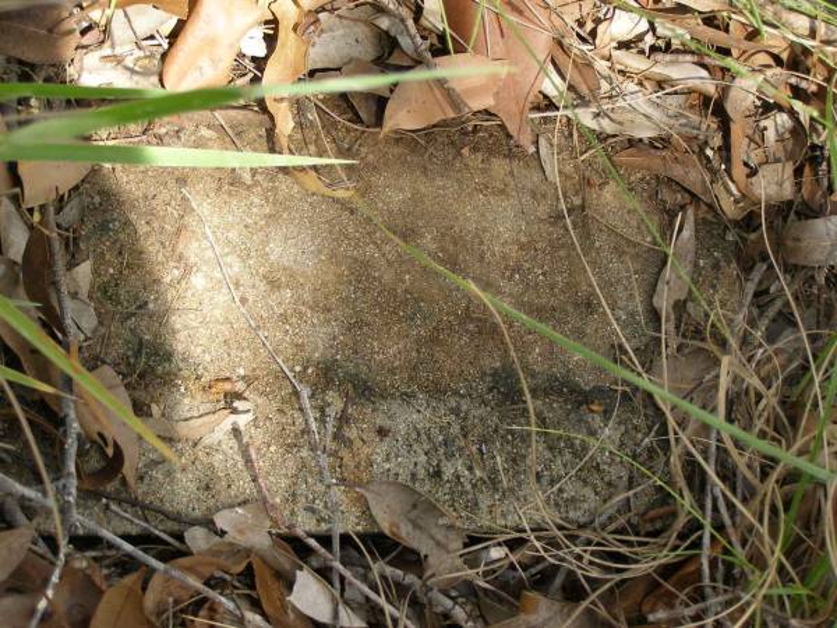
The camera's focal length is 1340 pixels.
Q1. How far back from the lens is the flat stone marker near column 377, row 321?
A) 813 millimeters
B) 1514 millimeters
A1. A)

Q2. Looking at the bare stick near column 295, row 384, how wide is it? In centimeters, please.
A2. 0.7 centimeters

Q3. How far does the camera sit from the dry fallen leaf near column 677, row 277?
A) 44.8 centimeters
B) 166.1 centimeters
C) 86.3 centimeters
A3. C)

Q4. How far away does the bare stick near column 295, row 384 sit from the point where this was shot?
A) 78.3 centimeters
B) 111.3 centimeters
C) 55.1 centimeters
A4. A)

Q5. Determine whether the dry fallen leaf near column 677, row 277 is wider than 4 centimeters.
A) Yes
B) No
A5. B)

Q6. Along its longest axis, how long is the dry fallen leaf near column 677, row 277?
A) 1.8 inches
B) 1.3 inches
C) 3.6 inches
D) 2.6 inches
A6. C)

